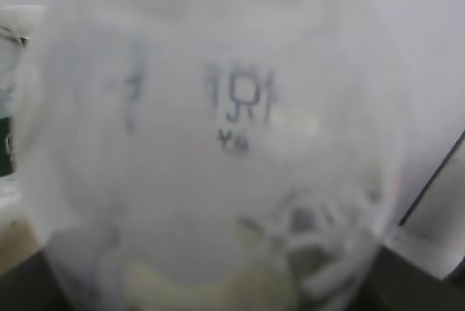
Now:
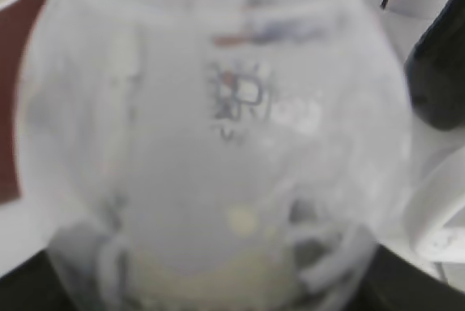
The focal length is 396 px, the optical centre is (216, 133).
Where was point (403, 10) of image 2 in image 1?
[419, 235]
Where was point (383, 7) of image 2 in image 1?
[402, 228]
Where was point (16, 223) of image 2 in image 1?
out of view
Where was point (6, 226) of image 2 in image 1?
out of view
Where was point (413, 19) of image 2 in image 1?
[427, 247]
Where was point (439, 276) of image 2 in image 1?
out of view
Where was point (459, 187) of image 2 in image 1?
out of view
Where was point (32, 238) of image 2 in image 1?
out of view
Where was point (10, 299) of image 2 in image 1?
on the gripper
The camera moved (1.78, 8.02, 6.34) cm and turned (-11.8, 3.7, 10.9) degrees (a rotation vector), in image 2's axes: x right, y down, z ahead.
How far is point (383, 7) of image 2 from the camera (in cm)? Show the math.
Same point in image 1: (402, 228)
Lens distortion: small
Without the rotation = (402, 228) rotated by (11.8, -3.7, -10.9) degrees = (375, 111)
Shift in y = 111 - 7 = 104 px
Pixels from centre = 111 - 133 = -22 px
Depth = (focal length × move down - pixels from centre × move ahead) / shift = (396 × 8.02 - (-22) × 6.34) / 104 = (3175.92 - (-139.48)) / 104 = 3315.4 / 104 = 31.9 cm
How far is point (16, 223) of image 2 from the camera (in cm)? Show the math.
Same point in image 1: out of view, so can't triangulate
Estimated depth ≈ 15.6 cm
